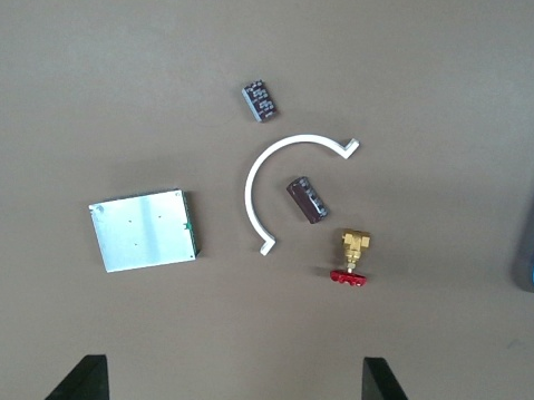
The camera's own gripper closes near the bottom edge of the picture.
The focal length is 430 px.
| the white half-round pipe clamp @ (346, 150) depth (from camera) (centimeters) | 56.6 |
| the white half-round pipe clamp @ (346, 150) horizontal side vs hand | right |
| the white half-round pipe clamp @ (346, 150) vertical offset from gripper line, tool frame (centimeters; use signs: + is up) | 11.4 |
